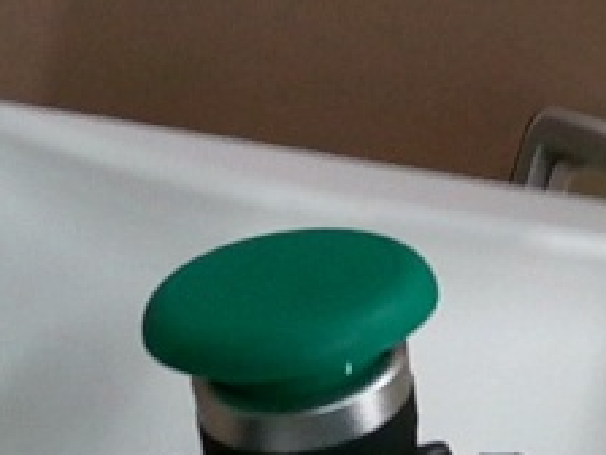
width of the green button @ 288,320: 35 mm.
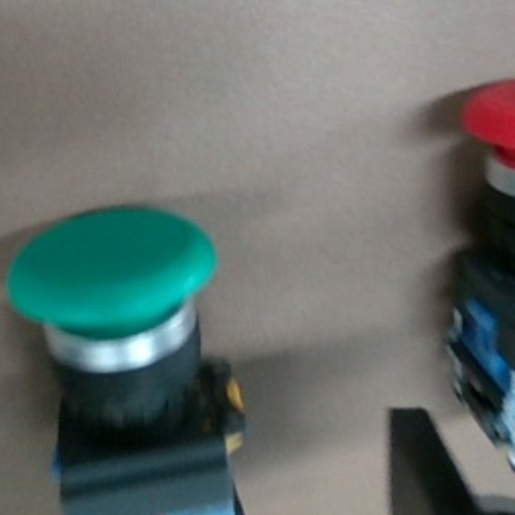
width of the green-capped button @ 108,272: 37 mm.
